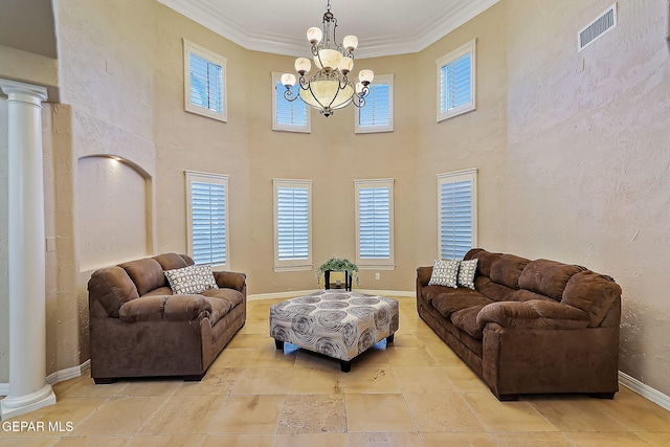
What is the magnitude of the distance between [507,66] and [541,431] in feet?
15.0

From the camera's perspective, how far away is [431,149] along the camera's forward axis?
5.62m

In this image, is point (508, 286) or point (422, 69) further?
point (422, 69)

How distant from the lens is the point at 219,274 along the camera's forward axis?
174 inches

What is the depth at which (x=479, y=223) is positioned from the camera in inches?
195

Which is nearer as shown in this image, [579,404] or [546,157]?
[579,404]

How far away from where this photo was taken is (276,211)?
5.84 metres

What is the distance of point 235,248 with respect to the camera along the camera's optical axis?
5.48 meters

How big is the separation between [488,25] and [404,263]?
4.13 metres

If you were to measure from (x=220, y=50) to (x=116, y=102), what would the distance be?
2.24 meters

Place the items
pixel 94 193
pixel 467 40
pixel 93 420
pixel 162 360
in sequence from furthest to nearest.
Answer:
pixel 467 40
pixel 94 193
pixel 162 360
pixel 93 420

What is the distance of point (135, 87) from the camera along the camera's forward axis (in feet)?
13.4

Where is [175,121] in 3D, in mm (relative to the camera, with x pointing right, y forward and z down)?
(-2452, 4738, -1560)

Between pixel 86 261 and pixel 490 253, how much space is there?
4.96 meters

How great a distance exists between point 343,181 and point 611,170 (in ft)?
13.1

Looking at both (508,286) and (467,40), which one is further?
(467,40)

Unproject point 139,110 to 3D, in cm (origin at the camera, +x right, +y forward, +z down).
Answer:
(-264, 418, -153)

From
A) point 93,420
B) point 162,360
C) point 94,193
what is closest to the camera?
point 93,420

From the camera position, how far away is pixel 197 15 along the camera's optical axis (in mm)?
4871

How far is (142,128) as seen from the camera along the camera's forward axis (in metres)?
4.24

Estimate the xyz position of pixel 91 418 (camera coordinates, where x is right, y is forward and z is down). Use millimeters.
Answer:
(-1889, 2395, 1512)

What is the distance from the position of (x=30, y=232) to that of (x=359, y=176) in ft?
15.4

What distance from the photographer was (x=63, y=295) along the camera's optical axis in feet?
9.76
